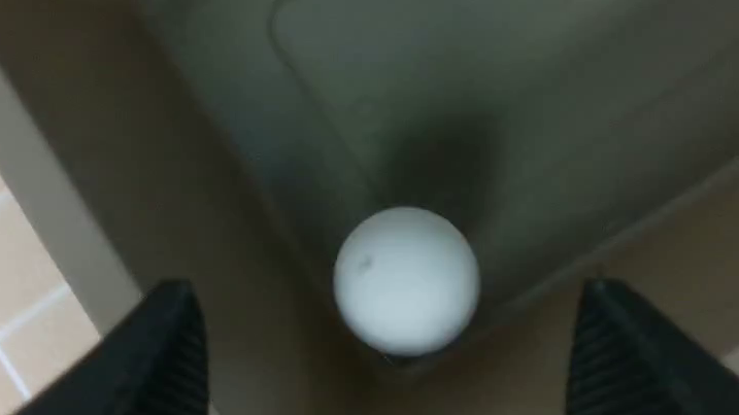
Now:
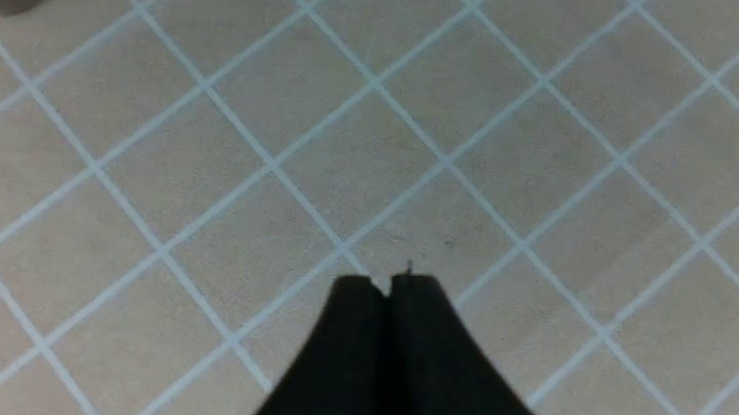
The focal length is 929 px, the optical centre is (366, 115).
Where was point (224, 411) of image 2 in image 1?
out of view
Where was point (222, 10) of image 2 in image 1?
hidden
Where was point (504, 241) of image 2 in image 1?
out of view
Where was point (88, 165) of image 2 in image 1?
out of view
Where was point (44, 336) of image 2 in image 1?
out of view
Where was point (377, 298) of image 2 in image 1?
on the gripper
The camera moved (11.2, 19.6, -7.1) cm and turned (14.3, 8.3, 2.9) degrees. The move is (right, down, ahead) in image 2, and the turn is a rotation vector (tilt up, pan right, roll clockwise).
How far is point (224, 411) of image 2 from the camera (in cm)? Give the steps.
In image 1: out of view, so can't triangulate
Estimated depth ≈ 30.1 cm
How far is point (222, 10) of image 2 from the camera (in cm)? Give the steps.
In image 1: hidden, so can't triangulate
Estimated depth ≈ 34.8 cm
